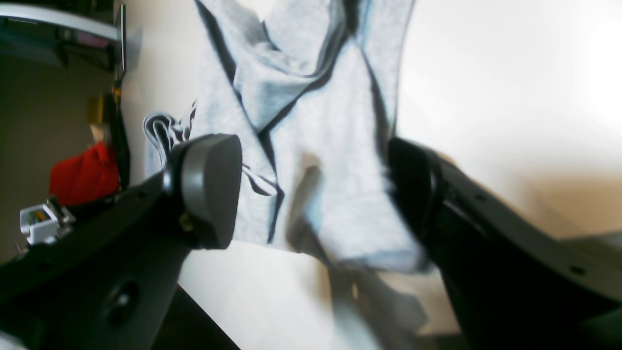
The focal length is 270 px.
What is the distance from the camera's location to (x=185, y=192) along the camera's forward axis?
0.247 ft

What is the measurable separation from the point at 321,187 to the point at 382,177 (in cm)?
3.6

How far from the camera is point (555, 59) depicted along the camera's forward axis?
3.08 inches

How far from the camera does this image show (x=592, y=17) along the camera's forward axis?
7.2 cm

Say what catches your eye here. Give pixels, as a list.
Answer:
- rumpled T-shirt (330, 145)

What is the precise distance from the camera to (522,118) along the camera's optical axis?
0.279 ft

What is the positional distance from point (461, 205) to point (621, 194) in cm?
4.5

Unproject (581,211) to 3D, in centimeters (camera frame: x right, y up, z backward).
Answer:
(7.8, -1.0, -7.6)

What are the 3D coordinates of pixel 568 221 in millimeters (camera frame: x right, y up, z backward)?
(76, -14, -78)

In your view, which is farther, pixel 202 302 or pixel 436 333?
pixel 202 302

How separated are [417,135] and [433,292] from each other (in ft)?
0.211

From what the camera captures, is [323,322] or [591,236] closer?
[591,236]

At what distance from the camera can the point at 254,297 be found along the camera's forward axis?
0.732 feet

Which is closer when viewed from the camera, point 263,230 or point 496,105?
point 496,105

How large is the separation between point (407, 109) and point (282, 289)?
148mm

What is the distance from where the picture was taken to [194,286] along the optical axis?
1.119 feet

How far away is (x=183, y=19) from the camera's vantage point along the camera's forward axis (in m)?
0.322

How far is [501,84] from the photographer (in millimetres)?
89
